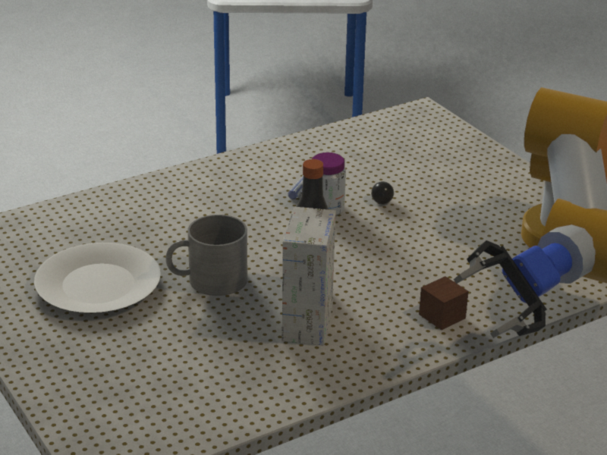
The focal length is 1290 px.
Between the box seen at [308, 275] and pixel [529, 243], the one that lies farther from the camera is pixel [529, 243].
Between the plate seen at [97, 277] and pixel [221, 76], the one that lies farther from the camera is pixel [221, 76].
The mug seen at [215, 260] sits 6.5 ft from the camera.
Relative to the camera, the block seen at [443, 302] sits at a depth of 6.3 ft.
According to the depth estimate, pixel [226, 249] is 6.4 ft from the camera.
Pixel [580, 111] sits 6.4 ft from the camera.
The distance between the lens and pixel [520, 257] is 5.9 ft.
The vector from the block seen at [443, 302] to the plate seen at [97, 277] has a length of 1.8 ft.
